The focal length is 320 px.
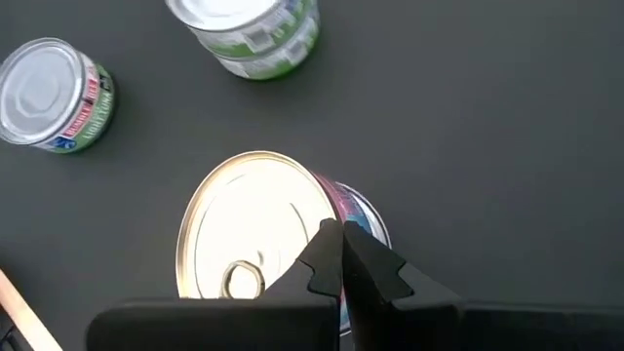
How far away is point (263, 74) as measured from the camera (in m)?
0.221

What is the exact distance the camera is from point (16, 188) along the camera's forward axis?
271mm

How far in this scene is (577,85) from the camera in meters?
0.190

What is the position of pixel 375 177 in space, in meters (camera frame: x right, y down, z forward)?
(0.042, 0.000, 0.206)

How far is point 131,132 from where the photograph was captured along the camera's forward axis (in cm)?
25.5

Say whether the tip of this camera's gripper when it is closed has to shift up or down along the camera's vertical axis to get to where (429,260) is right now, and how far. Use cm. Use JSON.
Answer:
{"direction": "down", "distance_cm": 3.1}

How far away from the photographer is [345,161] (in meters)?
0.213

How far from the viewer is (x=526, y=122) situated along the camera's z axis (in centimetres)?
19.3

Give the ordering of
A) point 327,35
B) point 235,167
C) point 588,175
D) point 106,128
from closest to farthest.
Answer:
1. point 235,167
2. point 588,175
3. point 327,35
4. point 106,128

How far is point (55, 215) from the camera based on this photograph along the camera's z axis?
0.256m

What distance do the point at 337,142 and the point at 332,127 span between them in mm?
12

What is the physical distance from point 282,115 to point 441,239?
0.135 meters

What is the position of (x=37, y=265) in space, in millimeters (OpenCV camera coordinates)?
(-220, 70, 251)

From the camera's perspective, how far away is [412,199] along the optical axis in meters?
0.199

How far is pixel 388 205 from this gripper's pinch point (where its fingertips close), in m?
0.100

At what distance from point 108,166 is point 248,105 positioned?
4.96 inches

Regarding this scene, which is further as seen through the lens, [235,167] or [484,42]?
[484,42]

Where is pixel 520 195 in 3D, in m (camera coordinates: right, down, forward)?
(0.124, 0.010, 0.186)

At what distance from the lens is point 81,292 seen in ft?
0.781

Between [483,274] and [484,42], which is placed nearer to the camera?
[483,274]

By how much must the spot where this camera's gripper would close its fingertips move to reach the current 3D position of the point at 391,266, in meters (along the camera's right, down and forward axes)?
(0.007, 0.001, -0.038)

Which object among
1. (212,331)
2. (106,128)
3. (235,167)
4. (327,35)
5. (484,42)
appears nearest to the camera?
(212,331)

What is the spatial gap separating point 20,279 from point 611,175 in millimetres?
419

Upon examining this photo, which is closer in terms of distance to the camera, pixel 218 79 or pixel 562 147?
pixel 562 147

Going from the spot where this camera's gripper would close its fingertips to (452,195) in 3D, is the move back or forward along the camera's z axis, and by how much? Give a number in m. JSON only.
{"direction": "forward", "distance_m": 0.085}

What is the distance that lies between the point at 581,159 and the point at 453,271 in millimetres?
99

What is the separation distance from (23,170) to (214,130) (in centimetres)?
18.2
